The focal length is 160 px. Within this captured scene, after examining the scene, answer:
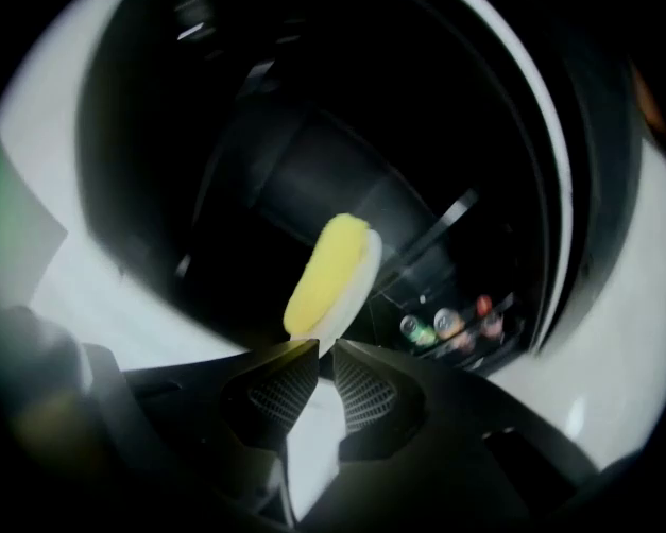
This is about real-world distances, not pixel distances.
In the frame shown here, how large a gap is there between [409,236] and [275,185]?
0.343 meters

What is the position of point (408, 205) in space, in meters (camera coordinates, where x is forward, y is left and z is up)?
(0.334, -0.172, 0.139)

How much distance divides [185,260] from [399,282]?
0.528 metres

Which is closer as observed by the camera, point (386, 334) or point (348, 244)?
point (348, 244)

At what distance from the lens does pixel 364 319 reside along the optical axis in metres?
0.378

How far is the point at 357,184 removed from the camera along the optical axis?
315 millimetres

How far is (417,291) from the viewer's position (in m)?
0.510

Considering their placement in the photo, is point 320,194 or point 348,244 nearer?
point 348,244

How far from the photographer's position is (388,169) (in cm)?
28.9

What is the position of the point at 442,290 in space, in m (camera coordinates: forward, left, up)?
(0.476, -0.365, -0.081)

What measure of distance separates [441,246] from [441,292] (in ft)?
0.574

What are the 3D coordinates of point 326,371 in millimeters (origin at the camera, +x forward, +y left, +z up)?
(237, 10, -172)

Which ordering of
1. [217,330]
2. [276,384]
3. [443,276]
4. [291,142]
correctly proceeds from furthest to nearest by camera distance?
[443,276] > [291,142] > [217,330] > [276,384]

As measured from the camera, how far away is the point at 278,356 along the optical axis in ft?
0.226

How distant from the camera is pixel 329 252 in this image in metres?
0.174

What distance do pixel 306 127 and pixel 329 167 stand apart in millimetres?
90

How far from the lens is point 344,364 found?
95mm

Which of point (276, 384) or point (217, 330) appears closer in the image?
point (276, 384)

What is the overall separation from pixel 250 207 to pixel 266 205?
0.044m

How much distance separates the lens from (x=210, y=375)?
4.3 centimetres

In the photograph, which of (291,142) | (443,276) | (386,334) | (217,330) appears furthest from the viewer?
(443,276)

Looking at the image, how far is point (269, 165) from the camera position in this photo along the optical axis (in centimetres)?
29.3

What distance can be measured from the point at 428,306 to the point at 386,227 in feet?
1.091
